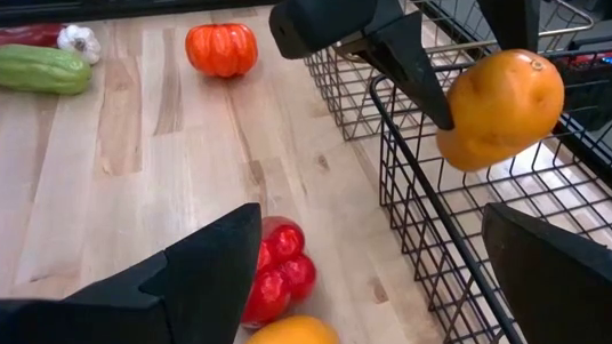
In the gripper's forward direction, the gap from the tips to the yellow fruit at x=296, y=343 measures 6.5 centimeters.
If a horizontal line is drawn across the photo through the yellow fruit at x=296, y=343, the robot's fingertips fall above it.
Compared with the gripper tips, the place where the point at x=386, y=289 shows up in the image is lower.
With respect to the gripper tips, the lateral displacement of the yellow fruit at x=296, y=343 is 4.0 centimeters to the left.
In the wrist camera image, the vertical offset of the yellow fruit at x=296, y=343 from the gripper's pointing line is 11.6 centimeters down.
